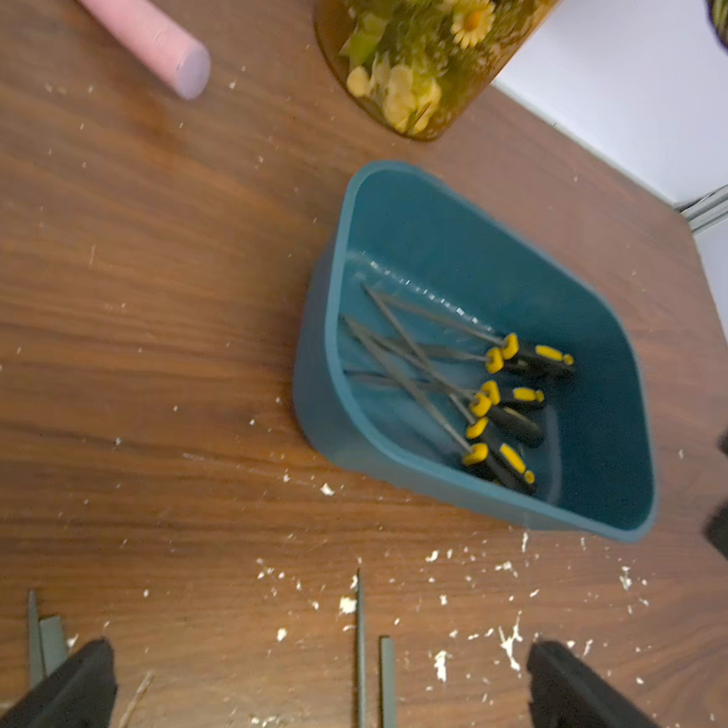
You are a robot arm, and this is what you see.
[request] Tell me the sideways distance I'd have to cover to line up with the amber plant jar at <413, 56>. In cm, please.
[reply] right 7.0
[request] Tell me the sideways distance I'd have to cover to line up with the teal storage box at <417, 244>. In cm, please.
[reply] right 6.6
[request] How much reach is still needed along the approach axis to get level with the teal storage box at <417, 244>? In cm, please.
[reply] 22.8
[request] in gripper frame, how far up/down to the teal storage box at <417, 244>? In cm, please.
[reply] up 5.3
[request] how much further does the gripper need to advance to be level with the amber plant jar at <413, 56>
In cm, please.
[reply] 31.6
